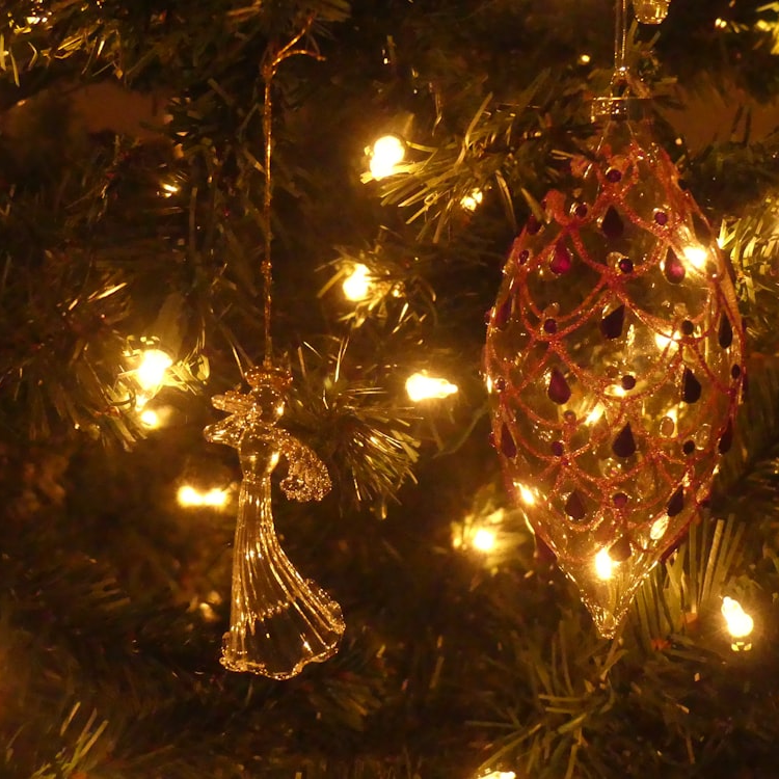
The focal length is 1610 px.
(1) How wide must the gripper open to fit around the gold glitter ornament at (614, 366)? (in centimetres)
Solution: 7.0 cm, roughly.
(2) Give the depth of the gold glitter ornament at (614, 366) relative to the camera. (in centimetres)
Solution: About 44.4 cm.
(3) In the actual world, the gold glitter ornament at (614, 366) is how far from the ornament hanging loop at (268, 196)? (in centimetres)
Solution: Roughly 10.8 cm in a straight line.
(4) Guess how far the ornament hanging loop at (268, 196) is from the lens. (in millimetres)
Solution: Depth: 454 mm.
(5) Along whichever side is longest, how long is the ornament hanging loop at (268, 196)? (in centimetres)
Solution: I'd put the ornament hanging loop at (268, 196) at 9.6 cm.
